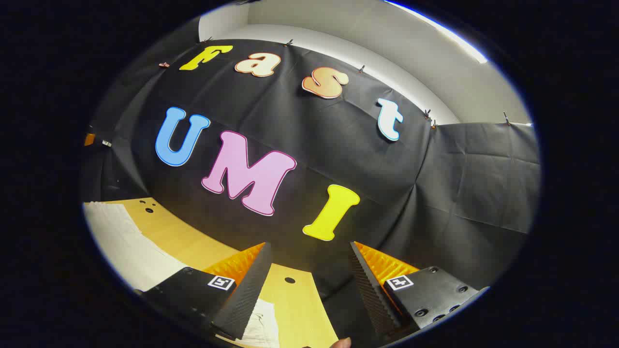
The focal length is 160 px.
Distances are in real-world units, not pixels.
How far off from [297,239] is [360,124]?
723mm

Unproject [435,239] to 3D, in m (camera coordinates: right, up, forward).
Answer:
(0.620, -0.343, 0.523)

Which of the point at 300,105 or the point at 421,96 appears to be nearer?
the point at 300,105

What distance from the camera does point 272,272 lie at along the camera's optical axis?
633 millimetres

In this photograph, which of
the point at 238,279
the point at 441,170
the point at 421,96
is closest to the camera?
the point at 238,279

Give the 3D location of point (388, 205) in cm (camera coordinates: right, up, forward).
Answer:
(40.5, -16.4, 73.0)

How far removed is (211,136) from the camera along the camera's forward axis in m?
0.622

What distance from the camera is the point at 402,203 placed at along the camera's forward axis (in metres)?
0.736

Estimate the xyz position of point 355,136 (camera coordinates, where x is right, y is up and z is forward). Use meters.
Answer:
(0.211, 0.226, 0.698)

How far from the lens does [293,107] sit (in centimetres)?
66.7

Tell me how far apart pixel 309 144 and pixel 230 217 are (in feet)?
1.793

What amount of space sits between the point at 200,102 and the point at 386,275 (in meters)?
1.001

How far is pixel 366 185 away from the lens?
2.338 feet

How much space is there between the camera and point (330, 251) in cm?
73.0

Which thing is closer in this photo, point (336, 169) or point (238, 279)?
point (238, 279)

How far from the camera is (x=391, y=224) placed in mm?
735

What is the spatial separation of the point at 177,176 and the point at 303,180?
70.3 cm

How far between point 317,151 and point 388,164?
0.369 metres

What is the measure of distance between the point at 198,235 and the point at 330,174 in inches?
32.42

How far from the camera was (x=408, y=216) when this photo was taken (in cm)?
69.7

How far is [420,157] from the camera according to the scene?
0.745m

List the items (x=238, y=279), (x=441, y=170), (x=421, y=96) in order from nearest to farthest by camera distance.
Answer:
(x=238, y=279)
(x=441, y=170)
(x=421, y=96)
